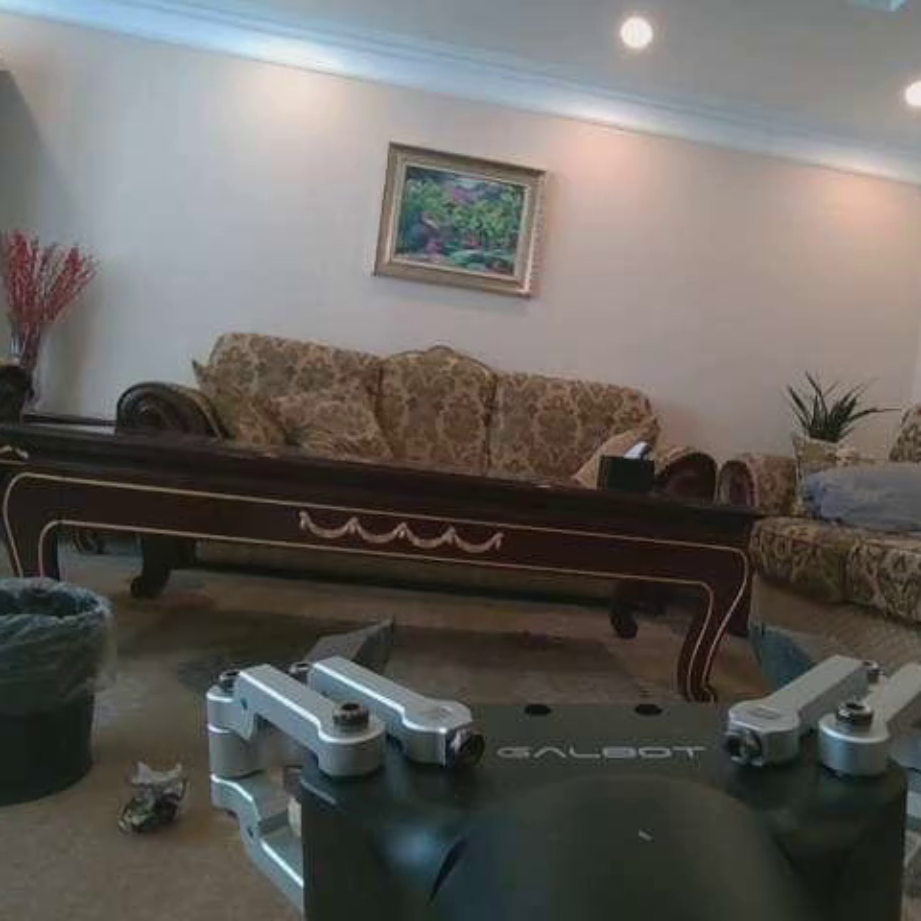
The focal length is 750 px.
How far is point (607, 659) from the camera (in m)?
2.106
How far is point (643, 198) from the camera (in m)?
3.698
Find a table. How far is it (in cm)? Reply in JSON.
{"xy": [357, 511], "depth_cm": 159.9}
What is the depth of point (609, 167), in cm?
367.0
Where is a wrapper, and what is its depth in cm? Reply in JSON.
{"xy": [150, 797], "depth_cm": 98.5}
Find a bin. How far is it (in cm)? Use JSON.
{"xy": [10, 682], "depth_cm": 98.3}
